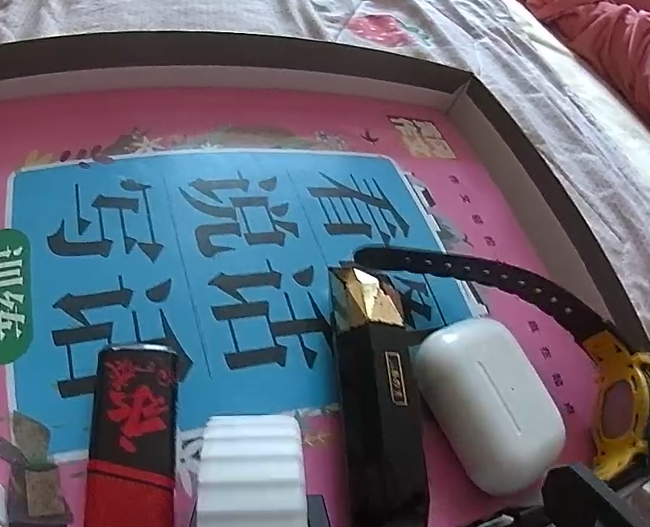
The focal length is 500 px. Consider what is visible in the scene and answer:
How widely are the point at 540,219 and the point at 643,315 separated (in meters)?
0.108

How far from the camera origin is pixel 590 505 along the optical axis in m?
0.101

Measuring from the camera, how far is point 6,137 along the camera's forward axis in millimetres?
170

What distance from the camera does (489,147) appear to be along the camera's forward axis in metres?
0.265

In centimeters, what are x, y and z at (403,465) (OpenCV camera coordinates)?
(2.1, 5.1, 12.1)

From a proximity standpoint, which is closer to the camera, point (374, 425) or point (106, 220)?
point (374, 425)

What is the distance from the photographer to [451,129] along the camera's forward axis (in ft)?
0.907

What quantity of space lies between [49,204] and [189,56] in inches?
3.89

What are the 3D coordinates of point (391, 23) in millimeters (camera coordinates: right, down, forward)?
(57, -198, 371)

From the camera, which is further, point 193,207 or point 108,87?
point 108,87

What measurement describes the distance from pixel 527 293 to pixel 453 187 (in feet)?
0.255

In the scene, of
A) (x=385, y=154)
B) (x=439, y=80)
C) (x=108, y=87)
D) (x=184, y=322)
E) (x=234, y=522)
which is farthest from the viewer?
(x=439, y=80)

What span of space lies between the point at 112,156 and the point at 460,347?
0.477 feet

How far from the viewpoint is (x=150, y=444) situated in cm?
11.1

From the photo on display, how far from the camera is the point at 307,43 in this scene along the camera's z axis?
23.1 centimetres

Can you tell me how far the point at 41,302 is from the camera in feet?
0.440

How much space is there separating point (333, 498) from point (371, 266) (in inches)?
3.23

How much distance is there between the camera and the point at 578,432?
0.582 ft

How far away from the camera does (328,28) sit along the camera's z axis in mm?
328

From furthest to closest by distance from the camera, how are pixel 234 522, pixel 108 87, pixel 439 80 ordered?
pixel 439 80, pixel 108 87, pixel 234 522

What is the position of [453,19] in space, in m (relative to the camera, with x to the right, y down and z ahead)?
(0.133, -0.252, 0.451)

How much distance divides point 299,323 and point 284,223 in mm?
43

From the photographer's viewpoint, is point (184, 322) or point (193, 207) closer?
point (184, 322)
